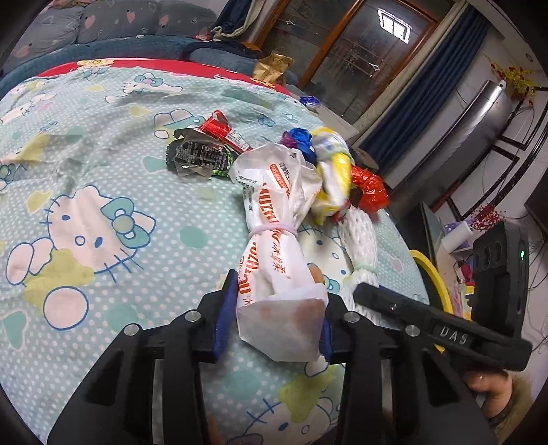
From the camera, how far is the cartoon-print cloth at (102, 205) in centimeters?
11.8
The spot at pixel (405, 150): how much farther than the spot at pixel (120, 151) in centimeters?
151.1
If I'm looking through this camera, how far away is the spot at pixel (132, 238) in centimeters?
11.8
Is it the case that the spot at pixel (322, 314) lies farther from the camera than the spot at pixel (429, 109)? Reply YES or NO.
NO
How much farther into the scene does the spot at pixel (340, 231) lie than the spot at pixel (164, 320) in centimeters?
12.1
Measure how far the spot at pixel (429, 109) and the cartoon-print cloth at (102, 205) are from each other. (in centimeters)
225.3
